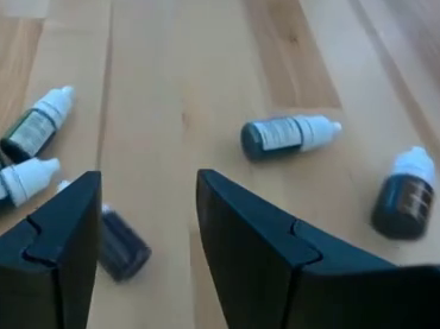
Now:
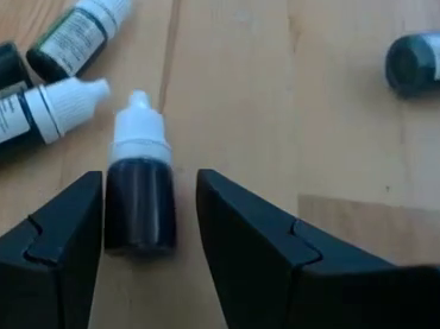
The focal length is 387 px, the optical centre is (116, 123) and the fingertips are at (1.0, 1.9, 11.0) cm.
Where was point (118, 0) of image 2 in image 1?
[63, 102]
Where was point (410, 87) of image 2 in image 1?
[253, 155]
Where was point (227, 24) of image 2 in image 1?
[140, 116]
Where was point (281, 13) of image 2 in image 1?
[177, 110]
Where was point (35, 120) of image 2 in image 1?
[10, 189]
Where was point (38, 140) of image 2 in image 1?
[10, 204]
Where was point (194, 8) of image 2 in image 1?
[116, 105]
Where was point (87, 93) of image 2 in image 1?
[44, 168]
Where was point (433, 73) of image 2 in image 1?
[262, 146]
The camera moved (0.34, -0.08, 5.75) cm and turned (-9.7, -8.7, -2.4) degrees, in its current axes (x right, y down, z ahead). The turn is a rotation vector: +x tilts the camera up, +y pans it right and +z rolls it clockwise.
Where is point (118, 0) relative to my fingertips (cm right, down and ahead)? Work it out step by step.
In image 1: (63, 102)
Lens distortion: small
Corrected for the turn = (63, 102) rotated by (9.7, 8.7, 2.4) degrees = (124, 34)
Disparity in y = 34 − 0 = 34 px
Pixels from centre = 34 − 123 = -89 px
Depth = (focal length × move down − pixels from centre × move ahead) / disparity = (387 × (-0.08) − (-89) × 5.75) / 34 = (-30.96 − (-511.75)) / 34 = 480.79 / 34 = 14.1 cm
Right of the camera = (x − centre x) × depth / focal length = (118 − 116) × 14.1 / 387 = 0.1 cm
Down from the camera = (y − centre y) × depth / focal length = (0 − 123) × 14.1 / 387 = -4.5 cm
From the fingertips = (right, down, depth) − fingertips = (0.1, -4.5, 14.1) − (1.0, 1.9, 11.0) = (-0.9, -6.4, 3.1) cm
Would closing now pinch that exact spot? no
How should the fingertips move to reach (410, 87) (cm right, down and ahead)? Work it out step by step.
In image 1: (253, 155)
Lens distortion: small
Corrected for the turn = (253, 155) rotated by (9.7, 8.7, 2.4) degrees = (323, 97)
Disparity in x = 323 − 410 = -87 px
Pixels from centre = 323 − 116 = 207 px
Depth = (focal length × move right − pixels from centre × move ahead) / disparity = (387 × 0.34 − 207 × 5.75) / (-87) = (131.58 − 1190.25) / (-87) = -1058.67 / (-87) = 12.2 cm
Right of the camera = (x − centre x) × depth / focal length = (410 − 116) × 12.2 / 387 = 9.3 cm
Down from the camera = (y − centre y) × depth / focal length = (87 − 123) × 12.2 / 387 = -1.1 cm
From the fingertips = (right, down, depth) − fingertips = (9.3, -1.1, 12.2) − (1.0, 1.9, 11.0) = (8.3, -3.0, 1.2) cm
Would closing now pinch that exact spot? no
